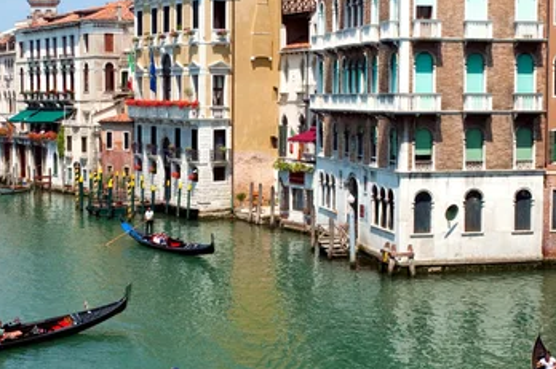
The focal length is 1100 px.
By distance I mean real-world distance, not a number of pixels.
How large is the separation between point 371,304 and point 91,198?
77.6 ft

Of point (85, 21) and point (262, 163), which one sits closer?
point (262, 163)

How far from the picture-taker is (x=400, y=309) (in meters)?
27.3

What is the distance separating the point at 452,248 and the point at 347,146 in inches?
239

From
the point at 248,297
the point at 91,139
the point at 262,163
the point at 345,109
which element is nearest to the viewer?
the point at 248,297

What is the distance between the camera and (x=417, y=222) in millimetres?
30911

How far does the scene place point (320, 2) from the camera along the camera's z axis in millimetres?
37637

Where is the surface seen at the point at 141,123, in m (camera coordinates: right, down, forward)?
(-6.27, -2.79, 50.28)

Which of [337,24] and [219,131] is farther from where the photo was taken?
[219,131]

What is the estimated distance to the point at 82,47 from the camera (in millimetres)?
56306

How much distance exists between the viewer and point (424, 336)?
81.2ft

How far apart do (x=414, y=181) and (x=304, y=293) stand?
4484 millimetres

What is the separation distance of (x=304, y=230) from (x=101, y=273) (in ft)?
30.3

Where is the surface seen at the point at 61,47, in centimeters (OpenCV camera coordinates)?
(-1164, -739, 5872)

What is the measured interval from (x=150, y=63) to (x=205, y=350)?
2702cm

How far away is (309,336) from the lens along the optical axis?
24.9 metres

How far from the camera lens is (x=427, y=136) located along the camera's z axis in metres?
30.8

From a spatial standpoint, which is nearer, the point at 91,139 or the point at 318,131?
the point at 318,131

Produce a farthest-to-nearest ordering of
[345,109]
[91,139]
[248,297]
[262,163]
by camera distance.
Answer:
[91,139] > [262,163] > [345,109] > [248,297]

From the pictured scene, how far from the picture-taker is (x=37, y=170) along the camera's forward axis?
61.8 metres

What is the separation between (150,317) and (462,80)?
10.9 metres

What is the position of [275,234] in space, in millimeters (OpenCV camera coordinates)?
(-90, 1819, 40400)

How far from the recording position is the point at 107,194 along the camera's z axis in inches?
1944
